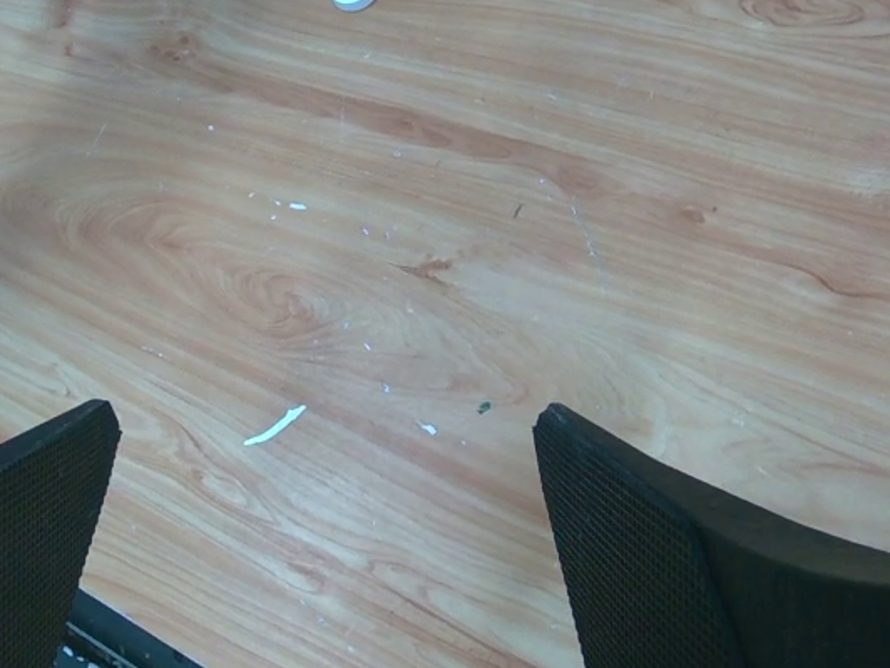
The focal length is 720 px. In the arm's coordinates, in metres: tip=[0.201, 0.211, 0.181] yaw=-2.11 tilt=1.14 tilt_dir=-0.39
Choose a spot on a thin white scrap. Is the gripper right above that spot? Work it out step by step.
Thin white scrap: pixel (296, 411)
Where the gripper would land: (461, 463)
Gap right in the picture ≈ -0.075 m
Gap up in the picture ≈ 0.025 m
Picture right, in the arm's axes = (cos(yaw), sin(yaw)) = (cos(-2.11), sin(-2.11)) = (-0.513, -0.858)
Picture up, in the arm's axes = (-sin(yaw), cos(yaw)) = (0.858, -0.513)
Move = gap right × picture right + gap up × picture up = -0.075 × (-0.513, -0.858) + 0.025 × (0.858, -0.513) = (0.060, 0.052) m
Goal = tip + move = (0.201, 0.211) + (0.060, 0.052) = (0.261, 0.263) m
Length of the move = √(0.060² + 0.052²) = 0.079 m
Lined up (within 0.02 m)? 0.079 ≥ 0.02, so no
